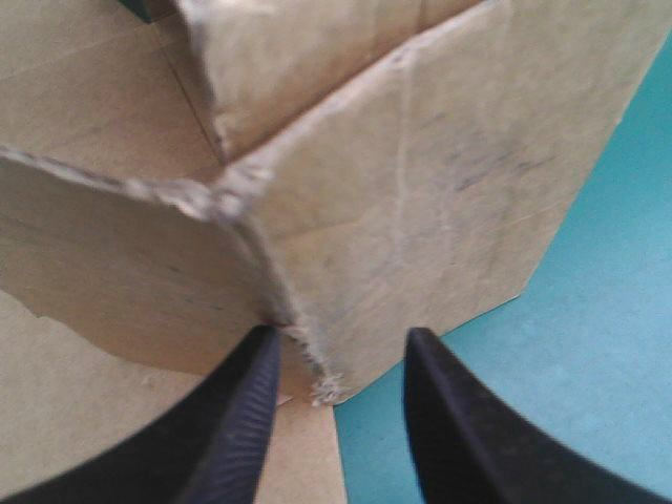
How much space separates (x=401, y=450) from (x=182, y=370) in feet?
0.317

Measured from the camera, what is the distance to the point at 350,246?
0.112 metres

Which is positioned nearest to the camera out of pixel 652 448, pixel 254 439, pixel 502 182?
pixel 254 439

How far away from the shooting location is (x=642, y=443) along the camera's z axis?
20.6 centimetres

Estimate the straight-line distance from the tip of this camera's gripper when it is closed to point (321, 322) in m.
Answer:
0.013

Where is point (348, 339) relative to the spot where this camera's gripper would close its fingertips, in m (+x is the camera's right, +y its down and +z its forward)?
(0.003, 0.001, 0.031)

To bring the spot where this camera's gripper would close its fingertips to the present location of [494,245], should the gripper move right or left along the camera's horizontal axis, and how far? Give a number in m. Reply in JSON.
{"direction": "right", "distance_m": 0.050}

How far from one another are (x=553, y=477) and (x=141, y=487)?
0.050 metres

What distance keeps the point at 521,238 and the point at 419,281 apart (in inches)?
1.91

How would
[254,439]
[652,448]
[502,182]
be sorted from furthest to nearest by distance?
1. [652,448]
2. [502,182]
3. [254,439]

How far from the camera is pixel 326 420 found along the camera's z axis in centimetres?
21.5

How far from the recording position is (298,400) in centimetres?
21.6

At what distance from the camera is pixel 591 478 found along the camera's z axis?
0.066 m

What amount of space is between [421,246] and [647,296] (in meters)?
0.157

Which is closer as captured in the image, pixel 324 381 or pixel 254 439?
pixel 254 439

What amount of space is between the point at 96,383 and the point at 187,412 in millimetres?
173

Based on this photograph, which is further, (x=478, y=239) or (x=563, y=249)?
(x=563, y=249)

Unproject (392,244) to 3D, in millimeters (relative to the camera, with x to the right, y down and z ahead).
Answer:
(14, 4, 123)

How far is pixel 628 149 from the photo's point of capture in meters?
0.270

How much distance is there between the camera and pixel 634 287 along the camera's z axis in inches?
9.31

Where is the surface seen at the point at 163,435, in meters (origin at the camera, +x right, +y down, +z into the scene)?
(-0.025, 0.030, 0.075)

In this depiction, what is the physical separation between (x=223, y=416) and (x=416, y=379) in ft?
0.139

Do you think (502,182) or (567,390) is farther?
(567,390)

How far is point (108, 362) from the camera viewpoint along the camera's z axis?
23.3 cm

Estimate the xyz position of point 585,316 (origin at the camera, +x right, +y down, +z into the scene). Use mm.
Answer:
(111, 39, 231)

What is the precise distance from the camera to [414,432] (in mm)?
108

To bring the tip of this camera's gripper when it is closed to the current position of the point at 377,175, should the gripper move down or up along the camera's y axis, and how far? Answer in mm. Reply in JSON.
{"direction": "up", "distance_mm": 42}
